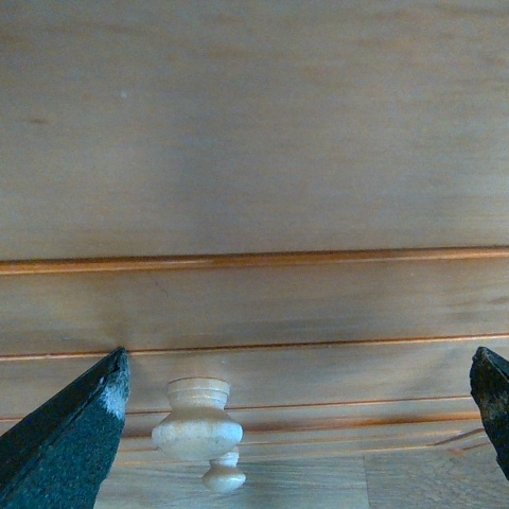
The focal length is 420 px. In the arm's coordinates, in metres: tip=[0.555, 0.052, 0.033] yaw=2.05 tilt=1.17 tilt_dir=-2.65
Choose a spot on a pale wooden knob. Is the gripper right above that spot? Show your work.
Pale wooden knob: pixel (196, 429)
Going straight down, the gripper lands at: (289, 354)
Error right in the image ≈ -0.024 m
Error up in the image ≈ -0.012 m
Image right, in the arm's axes = (cos(yaw), sin(yaw)) = (cos(2.05), sin(2.05)) = (-0.461, 0.887)
Image up, in the arm's axes = (-sin(yaw), cos(yaw)) = (-0.887, -0.461)
Move = error right · image right + error up · image up = -0.024 · (-0.461, 0.887) + (-0.012) · (-0.887, -0.461) = (0.022, -0.016) m
New position = tip + move = (0.555, 0.052) + (0.022, -0.016) = (0.577, 0.036) m
Distance to move = √(0.022² + (-0.016)²) = 0.027 m
Lined up (within 0.02 m)? 0.027 ≥ 0.02, so no
